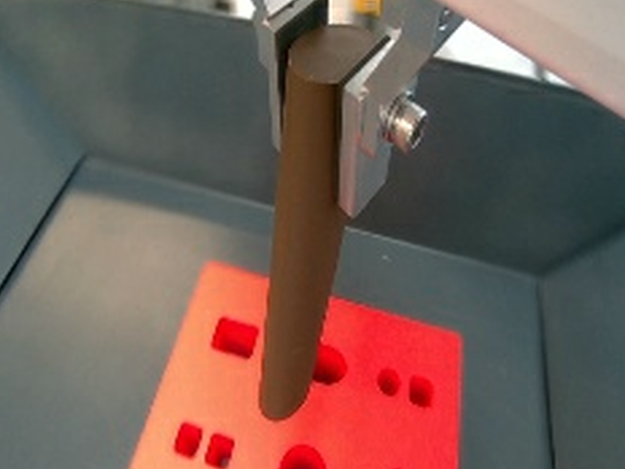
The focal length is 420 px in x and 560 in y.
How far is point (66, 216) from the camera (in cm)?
46.7
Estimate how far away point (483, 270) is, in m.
0.44
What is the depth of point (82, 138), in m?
0.49
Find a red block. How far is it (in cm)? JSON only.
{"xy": [370, 456], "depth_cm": 30.5}
